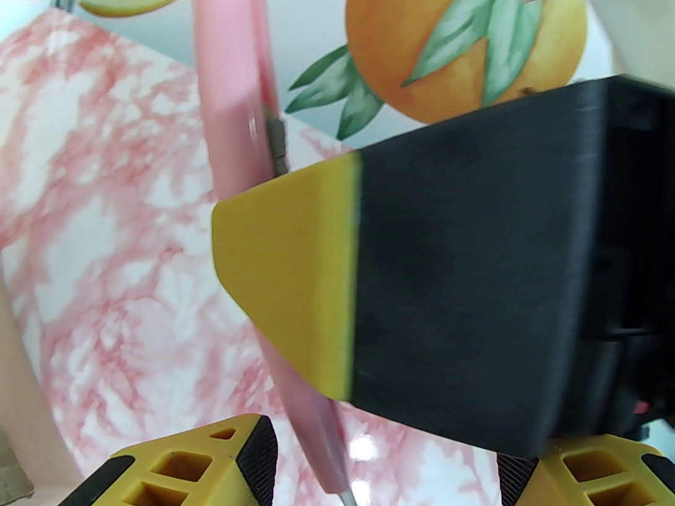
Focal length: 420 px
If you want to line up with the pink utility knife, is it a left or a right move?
left

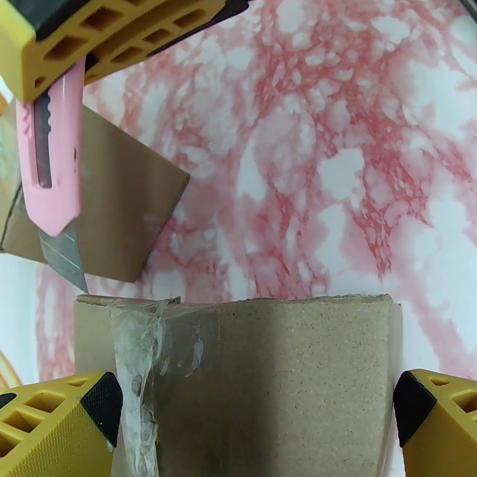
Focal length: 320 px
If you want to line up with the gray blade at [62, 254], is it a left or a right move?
left

